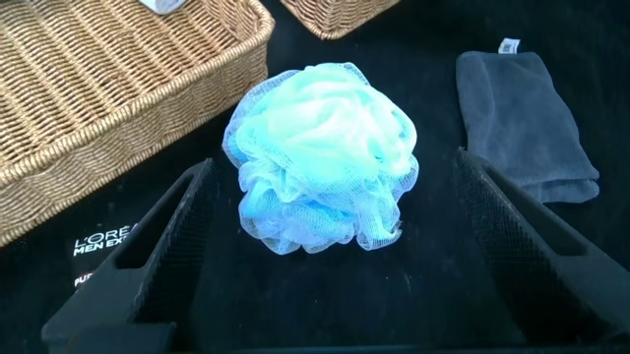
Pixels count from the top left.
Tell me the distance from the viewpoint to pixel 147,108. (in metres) ~0.225 metres
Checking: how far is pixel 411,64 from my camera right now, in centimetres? ~35.7 centimetres
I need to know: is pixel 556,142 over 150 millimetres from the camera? Yes
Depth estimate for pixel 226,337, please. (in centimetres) ~23.1 centimetres
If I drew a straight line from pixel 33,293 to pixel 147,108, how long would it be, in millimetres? ~154 millimetres
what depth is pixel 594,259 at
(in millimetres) ~72 millimetres
